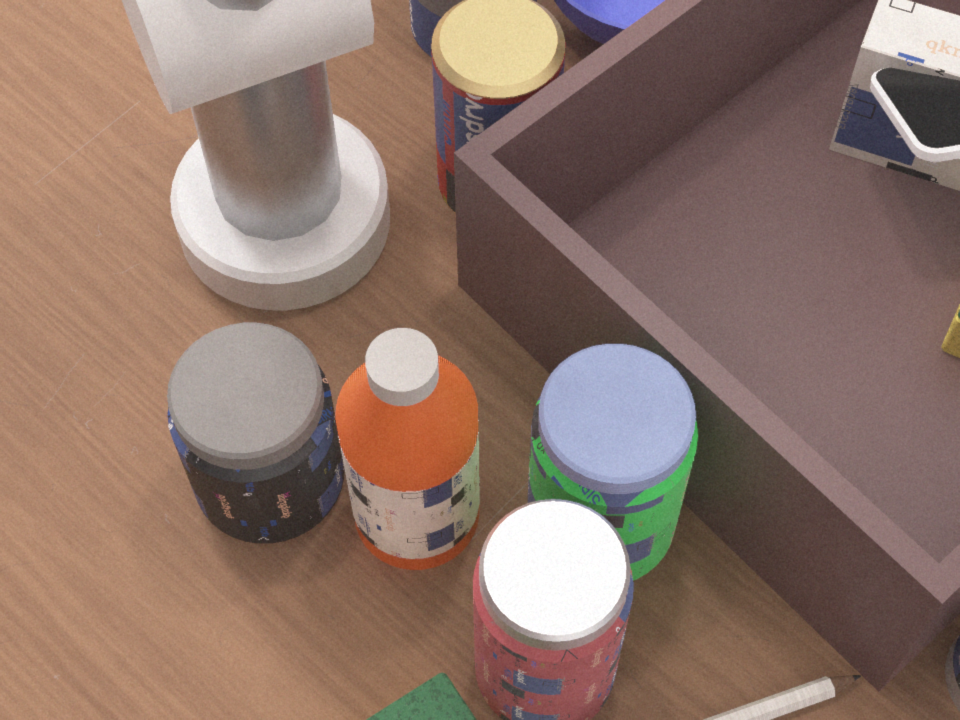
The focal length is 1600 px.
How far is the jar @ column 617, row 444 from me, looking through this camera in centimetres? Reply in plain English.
Roughly 68.0 cm.
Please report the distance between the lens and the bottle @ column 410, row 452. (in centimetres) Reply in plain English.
It's roughly 68.0 cm from the lens.
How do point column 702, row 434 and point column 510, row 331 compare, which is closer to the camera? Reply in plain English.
Point column 702, row 434 is closer to the camera.
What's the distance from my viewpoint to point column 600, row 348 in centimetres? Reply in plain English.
Maybe 70.2 cm.
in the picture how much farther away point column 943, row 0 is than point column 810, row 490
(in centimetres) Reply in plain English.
Approximately 27.2 cm.
